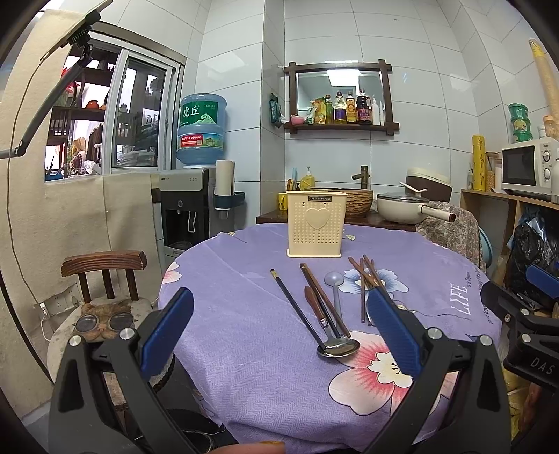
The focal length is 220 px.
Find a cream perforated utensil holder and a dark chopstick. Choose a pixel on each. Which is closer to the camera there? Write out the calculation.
Cream perforated utensil holder: pixel (315, 213), depth: about 48.6 cm
Dark chopstick: pixel (284, 289), depth: about 35.0 cm
Compare the depths: 35.0 < 48.6
Closer to the camera: dark chopstick
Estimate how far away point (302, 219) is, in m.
0.49
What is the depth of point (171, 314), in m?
0.08
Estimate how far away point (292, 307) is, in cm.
30.0
